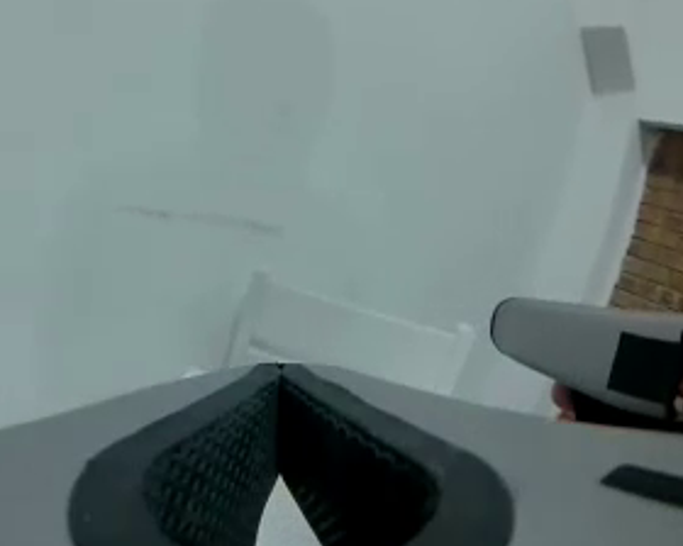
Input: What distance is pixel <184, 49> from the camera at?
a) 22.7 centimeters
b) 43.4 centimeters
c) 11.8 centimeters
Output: b
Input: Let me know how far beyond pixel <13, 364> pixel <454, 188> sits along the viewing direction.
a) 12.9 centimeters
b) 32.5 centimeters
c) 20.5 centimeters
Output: b
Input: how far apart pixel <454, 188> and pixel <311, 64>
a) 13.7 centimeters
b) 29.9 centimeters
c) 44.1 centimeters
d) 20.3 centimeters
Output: c
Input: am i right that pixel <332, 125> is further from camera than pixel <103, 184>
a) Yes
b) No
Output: a
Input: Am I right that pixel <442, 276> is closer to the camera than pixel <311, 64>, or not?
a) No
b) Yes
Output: a
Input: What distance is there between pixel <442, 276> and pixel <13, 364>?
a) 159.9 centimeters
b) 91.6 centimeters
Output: b
